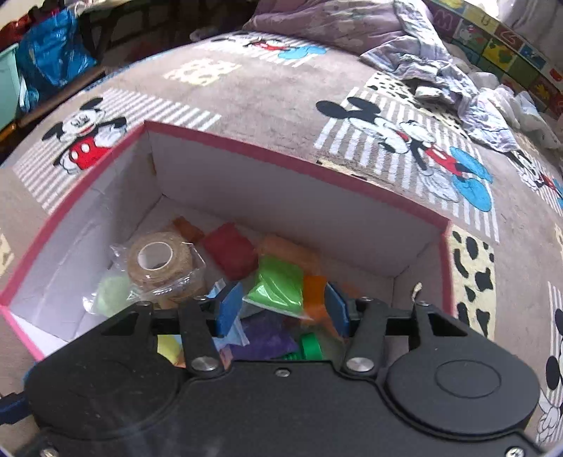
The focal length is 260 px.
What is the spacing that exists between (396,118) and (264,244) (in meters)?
0.418

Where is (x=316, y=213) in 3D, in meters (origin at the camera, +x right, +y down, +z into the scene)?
(0.029, -0.011, 0.221)

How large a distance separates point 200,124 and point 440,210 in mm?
388

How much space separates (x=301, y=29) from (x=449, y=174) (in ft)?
2.325

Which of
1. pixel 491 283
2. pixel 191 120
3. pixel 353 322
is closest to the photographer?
pixel 353 322

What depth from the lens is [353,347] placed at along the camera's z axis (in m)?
0.064

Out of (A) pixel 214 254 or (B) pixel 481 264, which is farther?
(B) pixel 481 264

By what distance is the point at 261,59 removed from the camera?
570 mm

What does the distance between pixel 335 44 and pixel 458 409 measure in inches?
37.51

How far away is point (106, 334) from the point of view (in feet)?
0.208

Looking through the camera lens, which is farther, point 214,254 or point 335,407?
point 214,254

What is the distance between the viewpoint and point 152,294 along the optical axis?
0.158 metres

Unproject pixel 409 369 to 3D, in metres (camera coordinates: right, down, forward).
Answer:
(0.030, 0.034, 0.050)

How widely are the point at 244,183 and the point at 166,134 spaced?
84 millimetres

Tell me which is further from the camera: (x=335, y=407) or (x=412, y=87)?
(x=412, y=87)

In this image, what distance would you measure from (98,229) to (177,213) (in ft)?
0.311

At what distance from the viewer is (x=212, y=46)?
628 millimetres

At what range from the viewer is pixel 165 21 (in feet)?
4.282

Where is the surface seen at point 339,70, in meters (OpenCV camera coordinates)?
(0.148, -0.412, 0.588)

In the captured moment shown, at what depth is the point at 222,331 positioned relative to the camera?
0.085 m

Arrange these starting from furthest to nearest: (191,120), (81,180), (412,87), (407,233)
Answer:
(412,87)
(191,120)
(407,233)
(81,180)

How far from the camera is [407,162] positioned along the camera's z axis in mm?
383

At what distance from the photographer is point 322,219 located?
0.223 meters
